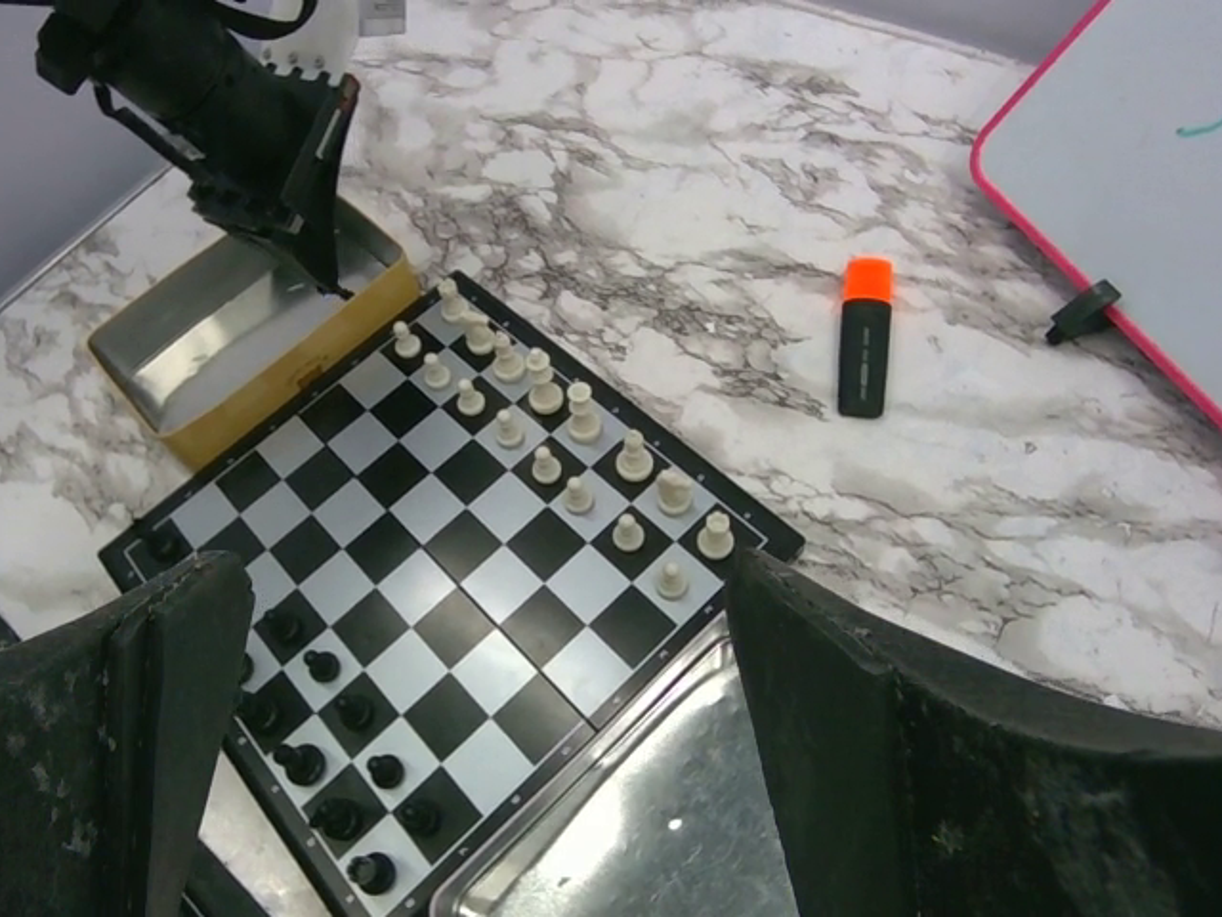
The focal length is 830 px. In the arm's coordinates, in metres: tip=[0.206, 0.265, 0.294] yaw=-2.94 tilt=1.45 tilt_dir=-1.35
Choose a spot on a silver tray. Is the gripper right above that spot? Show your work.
Silver tray: pixel (646, 835)
Spot straight below the gripper: (603, 826)
Offset right in the image ≈ 0.018 m
Offset up in the image ≈ -0.005 m
Image right, in the arm's axes = (cos(yaw), sin(yaw)) = (cos(-2.94), sin(-2.94)) = (-0.980, -0.200)
Image up, in the arm's axes = (-sin(yaw), cos(yaw)) = (0.200, -0.980)
Move = offset right * image right + offset up * image up = 0.018 * (-0.980, -0.200) + (-0.005) * (0.200, -0.980) = (-0.019, 0.001) m
Goal = tip + move = (0.206, 0.265) + (-0.019, 0.001) = (0.187, 0.266) m
Distance to move = sqrt((-0.019)^2 + 0.001^2) = 0.019 m
Lined up (within 0.02 m)? 0.019 < 0.02, so yes
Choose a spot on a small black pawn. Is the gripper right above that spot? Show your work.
Small black pawn: pixel (302, 759)
Spot straight below the gripper: (603, 826)
Offset right in the image ≈ -0.140 m
Offset up in the image ≈ 0.032 m
Image right, in the arm's axes = (cos(yaw), sin(yaw)) = (cos(-2.94), sin(-2.94)) = (-0.980, -0.200)
Image up, in the arm's axes = (-sin(yaw), cos(yaw)) = (0.200, -0.980)
Move = offset right * image right + offset up * image up = -0.140 * (-0.980, -0.200) + 0.032 * (0.200, -0.980) = (0.144, -0.003) m
Goal = tip + move = (0.206, 0.265) + (0.144, -0.003) = (0.350, 0.262) m
Distance to move = sqrt(0.144^2 + (-0.003)^2) = 0.144 m
Lined up (within 0.02 m)? 0.144 >= 0.02, so no
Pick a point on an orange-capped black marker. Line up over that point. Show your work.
Orange-capped black marker: pixel (869, 276)
Spot straight below the gripper: (603, 826)
Offset right in the image ≈ 0.179 m
Offset up in the image ≈ 0.290 m
Image right, in the arm's axes = (cos(yaw), sin(yaw)) = (cos(-2.94), sin(-2.94)) = (-0.980, -0.200)
Image up, in the arm's axes = (-sin(yaw), cos(yaw)) = (0.200, -0.980)
Move = offset right * image right + offset up * image up = 0.179 * (-0.980, -0.200) + 0.290 * (0.200, -0.980) = (-0.117, -0.320) m
Goal = tip + move = (0.206, 0.265) + (-0.117, -0.320) = (0.089, -0.055) m
Distance to move = sqrt((-0.117)^2 + (-0.320)^2) = 0.341 m
Lined up to begin with (within 0.02 m)? 0.341 >= 0.02, so no
